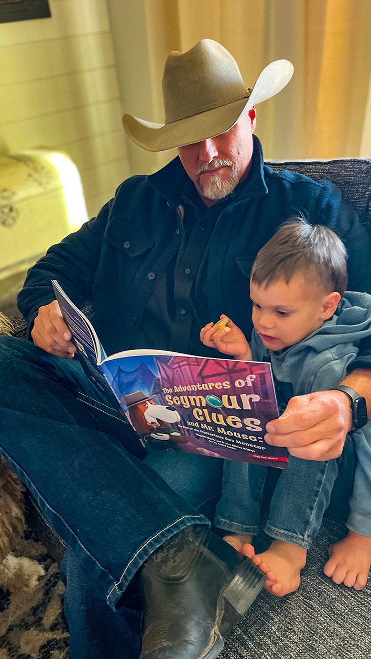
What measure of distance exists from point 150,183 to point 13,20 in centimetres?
124

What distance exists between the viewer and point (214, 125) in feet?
3.13

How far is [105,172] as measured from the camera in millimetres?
2359

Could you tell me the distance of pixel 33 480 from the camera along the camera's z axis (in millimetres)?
833

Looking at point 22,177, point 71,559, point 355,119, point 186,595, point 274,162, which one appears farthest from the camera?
point 22,177

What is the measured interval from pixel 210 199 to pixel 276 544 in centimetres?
67

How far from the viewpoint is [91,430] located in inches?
33.4

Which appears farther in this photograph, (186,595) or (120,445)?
(120,445)

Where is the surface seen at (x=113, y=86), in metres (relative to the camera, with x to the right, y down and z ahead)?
(-0.32, -1.07, 2.24)

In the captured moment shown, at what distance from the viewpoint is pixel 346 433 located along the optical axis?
75 centimetres

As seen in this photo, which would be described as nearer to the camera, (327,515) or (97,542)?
(97,542)

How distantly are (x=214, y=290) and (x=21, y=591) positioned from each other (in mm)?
812

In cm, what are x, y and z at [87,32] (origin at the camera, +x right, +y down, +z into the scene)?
(-40, -121, 209)

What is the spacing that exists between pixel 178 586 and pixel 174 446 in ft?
0.77

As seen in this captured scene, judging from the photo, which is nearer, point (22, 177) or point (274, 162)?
point (274, 162)

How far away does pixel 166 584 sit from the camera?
70 cm

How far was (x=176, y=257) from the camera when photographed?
110cm

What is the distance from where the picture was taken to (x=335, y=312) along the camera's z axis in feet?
2.96

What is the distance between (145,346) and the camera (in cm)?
115

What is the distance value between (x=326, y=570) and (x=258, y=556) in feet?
0.35

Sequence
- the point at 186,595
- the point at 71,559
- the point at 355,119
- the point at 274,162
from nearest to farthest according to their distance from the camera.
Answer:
the point at 186,595 → the point at 71,559 → the point at 274,162 → the point at 355,119

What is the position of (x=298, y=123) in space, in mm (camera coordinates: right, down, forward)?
(355, -647, 1605)

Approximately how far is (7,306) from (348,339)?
1547mm
